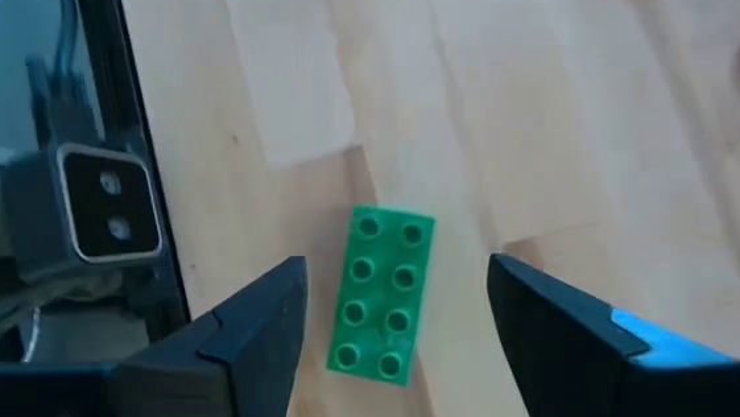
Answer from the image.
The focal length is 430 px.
please estimate depth for the small green studded plastic brick at pixel (x=380, y=294)
Use m.

0.160 m

please estimate depth for the wooden worktop at pixel (x=565, y=118)
Use m.

0.175 m

please estimate depth for the spot at (x=395, y=36)
Use m.

0.185 m

please estimate depth for the spot at (x=391, y=263)
Use m.

0.160 m

please estimate depth for the spot at (x=253, y=56)
Use m.

0.193 m

please estimate depth for the spot at (x=106, y=135)
Use m.

0.197 m

What's the distance to the spot at (x=596, y=219) from the camera position in m?

0.172 m

